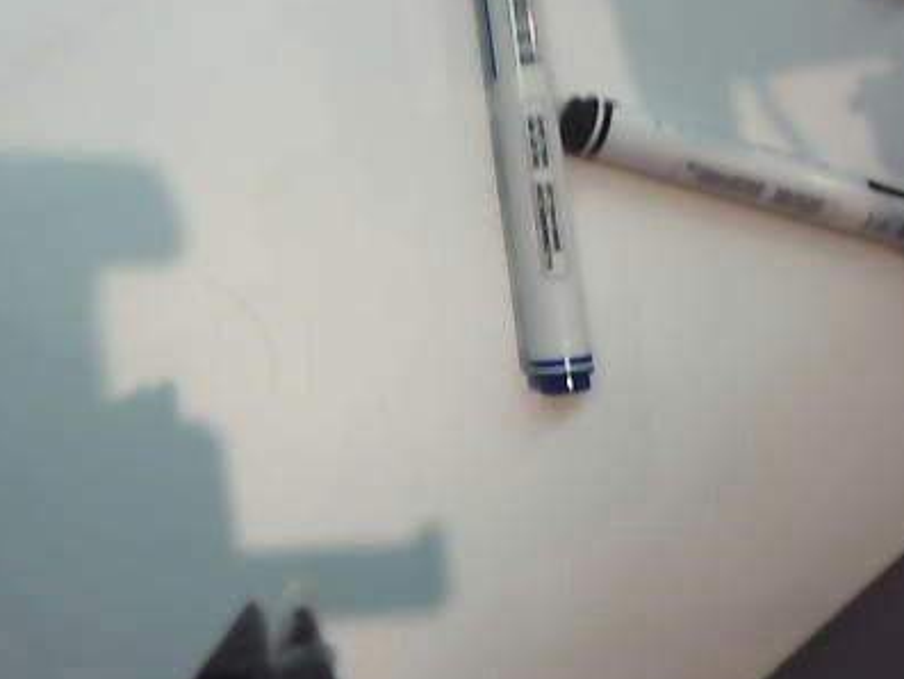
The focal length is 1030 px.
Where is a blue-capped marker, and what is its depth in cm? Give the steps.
Pixel: (549, 315)
Edge pixels: (490, 115), (553, 106)
Size in the image = sqrt((553 - 490)**2 + (115 - 106)**2) = 64 px
Actual size ~ 1.6 cm
Distance = focal length * actual size / size in the image = 1030 * 1.6 / 64 = 25.8 cm
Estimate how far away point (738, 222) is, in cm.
27.7
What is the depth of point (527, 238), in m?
0.255
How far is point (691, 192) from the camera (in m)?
0.275
